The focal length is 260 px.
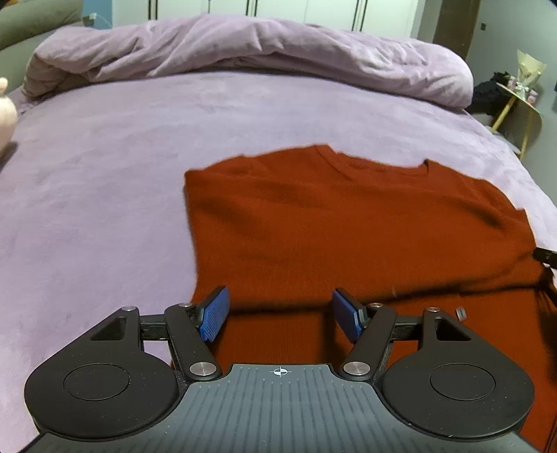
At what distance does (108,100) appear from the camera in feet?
1.513

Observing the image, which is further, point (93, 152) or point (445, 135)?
point (445, 135)

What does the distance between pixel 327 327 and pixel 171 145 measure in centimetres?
30.1

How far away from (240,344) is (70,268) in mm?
173

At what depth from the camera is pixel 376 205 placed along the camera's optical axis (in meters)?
0.237

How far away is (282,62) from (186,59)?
0.882ft

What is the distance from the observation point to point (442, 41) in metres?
2.076

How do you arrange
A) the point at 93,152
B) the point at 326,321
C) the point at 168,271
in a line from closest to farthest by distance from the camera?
the point at 326,321, the point at 168,271, the point at 93,152

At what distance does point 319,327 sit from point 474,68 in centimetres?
338.1

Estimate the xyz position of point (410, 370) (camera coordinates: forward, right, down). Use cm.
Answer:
(5.6, 3.5, 3.7)

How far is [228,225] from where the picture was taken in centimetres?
20.8

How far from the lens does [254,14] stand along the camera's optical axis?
5.050 feet

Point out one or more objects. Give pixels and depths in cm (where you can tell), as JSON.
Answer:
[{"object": "bunched purple duvet", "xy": [244, 45], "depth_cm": 56.7}, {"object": "yellow-framed shelf", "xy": [505, 110]}, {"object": "purple sheet", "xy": [104, 192], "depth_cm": 24.9}, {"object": "rust-red knit sweater", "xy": [348, 227], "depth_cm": 21.2}]

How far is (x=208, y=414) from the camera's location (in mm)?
45

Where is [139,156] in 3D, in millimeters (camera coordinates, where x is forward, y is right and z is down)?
(300, -184, -99)

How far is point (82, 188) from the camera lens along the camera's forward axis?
0.822 feet

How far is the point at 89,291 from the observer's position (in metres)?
0.170

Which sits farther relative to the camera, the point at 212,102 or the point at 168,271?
the point at 212,102
